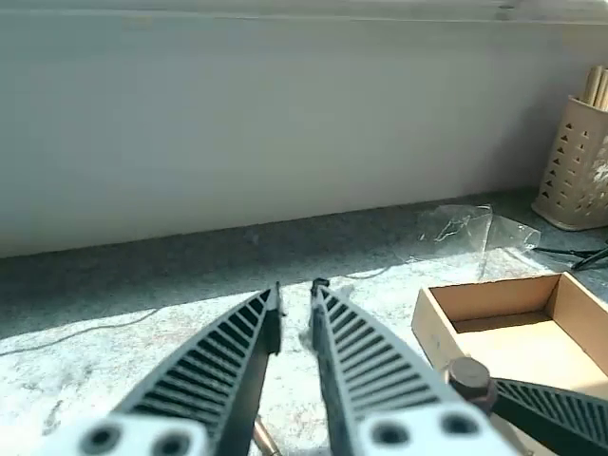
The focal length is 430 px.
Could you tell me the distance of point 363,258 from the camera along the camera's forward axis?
0.489m

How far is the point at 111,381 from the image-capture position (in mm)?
337

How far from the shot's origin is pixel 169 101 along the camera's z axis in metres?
0.426

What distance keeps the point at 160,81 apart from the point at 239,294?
22.1 centimetres

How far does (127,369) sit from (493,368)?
0.304m

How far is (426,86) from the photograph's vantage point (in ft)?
1.672

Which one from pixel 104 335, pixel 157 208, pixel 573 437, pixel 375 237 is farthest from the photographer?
pixel 375 237

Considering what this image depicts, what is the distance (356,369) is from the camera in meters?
0.096

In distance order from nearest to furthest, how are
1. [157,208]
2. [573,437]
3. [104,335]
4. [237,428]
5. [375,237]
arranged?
[237,428]
[573,437]
[104,335]
[157,208]
[375,237]

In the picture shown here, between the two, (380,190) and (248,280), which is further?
(380,190)

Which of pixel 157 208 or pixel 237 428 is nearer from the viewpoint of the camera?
pixel 237 428

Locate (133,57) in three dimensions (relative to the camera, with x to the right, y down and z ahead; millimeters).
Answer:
(-156, -156, 394)

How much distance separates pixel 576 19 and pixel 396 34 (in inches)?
9.21

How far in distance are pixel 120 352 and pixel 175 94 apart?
0.246 metres

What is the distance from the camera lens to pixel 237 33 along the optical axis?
411mm

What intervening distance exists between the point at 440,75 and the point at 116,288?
430 millimetres

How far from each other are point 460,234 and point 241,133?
28.4cm

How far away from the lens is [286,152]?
19.61 inches

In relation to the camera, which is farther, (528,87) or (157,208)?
(528,87)

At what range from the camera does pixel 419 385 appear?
0.086 meters

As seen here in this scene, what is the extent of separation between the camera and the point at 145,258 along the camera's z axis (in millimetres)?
468

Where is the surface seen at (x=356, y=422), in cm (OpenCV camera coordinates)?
(1.0, 3.7, 8.1)

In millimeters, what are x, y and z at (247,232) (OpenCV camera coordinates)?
(-69, 5, 520)
